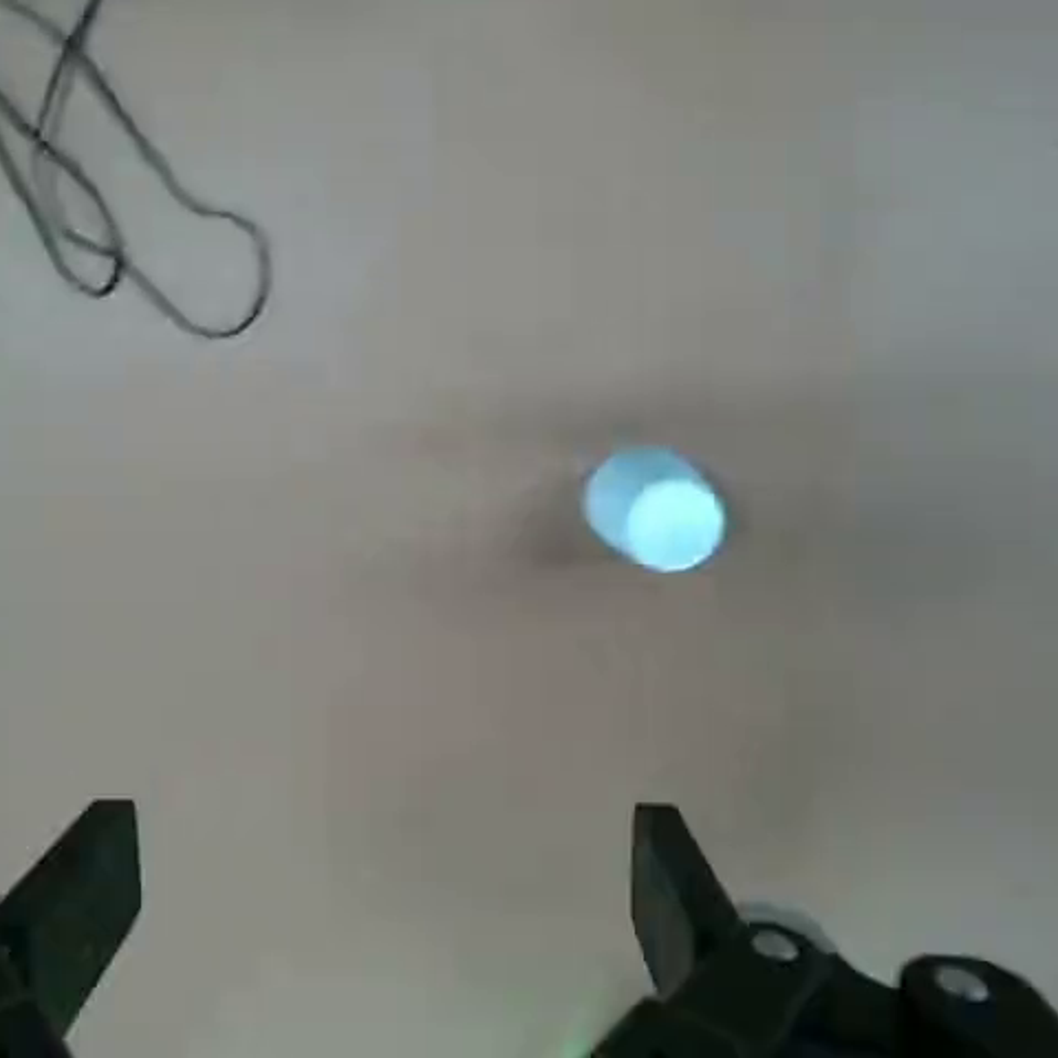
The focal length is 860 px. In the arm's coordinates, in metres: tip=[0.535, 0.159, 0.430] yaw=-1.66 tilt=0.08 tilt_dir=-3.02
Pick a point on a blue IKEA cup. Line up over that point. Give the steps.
Blue IKEA cup: at (653, 510)
Where the gripper would land: (423, 486)
Offset right in the picture ~ 0.135 m
Offset up in the picture ~ -0.003 m
Picture right, in the arm's axes = (cos(yaw), sin(yaw)) = (cos(-1.66), sin(-1.66)) = (-0.089, -0.996)
Picture up, in the arm's axes = (-sin(yaw), cos(yaw)) = (0.996, -0.089)
Move = offset right * picture right + offset up * picture up = 0.135 * (-0.089, -0.996) + (-0.003) * (0.996, -0.089) = (-0.015, -0.134) m
New position = tip + move = (0.535, 0.159) + (-0.015, -0.134) = (0.520, 0.025) m
Distance to move = sqrt((-0.015)**2 + (-0.134)**2) = 0.135 m
Lined up before the move (within 0.02 m)? 0.135 >= 0.02, so no
